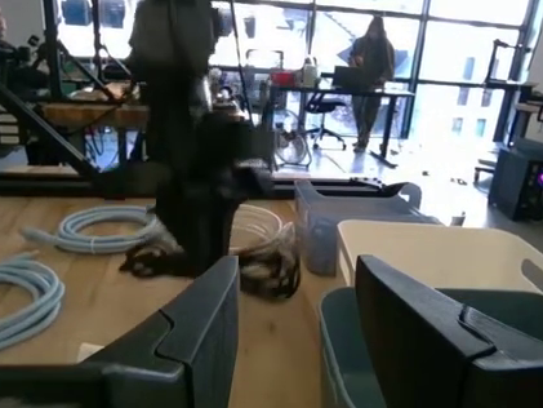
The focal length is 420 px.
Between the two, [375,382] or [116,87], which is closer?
[375,382]

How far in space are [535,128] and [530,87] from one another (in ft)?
1.232

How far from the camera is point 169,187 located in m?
0.341

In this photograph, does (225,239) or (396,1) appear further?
(396,1)

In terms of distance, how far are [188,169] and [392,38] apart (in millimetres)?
4441

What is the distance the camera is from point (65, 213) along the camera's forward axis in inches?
24.00

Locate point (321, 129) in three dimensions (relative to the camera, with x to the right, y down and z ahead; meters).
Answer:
(0.487, -0.723, 4.097)

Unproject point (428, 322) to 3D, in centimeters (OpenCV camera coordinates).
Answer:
(2.7, 2.0, 7.2)

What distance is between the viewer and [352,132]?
13.968 ft

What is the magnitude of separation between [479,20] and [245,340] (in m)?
4.873

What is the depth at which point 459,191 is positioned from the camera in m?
3.741

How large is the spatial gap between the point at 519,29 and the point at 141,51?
5084mm

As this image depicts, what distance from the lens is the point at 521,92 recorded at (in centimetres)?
365.8

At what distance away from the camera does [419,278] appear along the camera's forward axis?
46.5cm

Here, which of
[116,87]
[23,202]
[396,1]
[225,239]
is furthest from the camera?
[396,1]

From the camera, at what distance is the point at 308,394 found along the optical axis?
0.317 meters

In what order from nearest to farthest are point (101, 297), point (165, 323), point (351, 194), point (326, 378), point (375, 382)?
point (165, 323), point (326, 378), point (375, 382), point (101, 297), point (351, 194)

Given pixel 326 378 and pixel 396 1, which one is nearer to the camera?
pixel 326 378

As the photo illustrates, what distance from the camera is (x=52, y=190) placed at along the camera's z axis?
2.204 feet

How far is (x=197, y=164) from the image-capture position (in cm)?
35.5

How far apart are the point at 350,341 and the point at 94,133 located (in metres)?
1.528

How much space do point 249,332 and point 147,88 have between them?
23.6 centimetres

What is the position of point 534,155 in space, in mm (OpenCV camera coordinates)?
(2005, -369, 3191)
